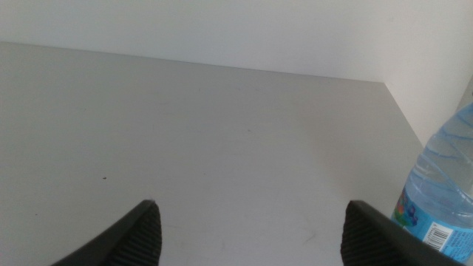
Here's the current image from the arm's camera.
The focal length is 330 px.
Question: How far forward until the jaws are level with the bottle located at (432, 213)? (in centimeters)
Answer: Approx. 11.2 centimeters.

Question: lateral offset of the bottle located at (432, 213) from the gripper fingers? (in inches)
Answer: About 5.4 inches to the right.

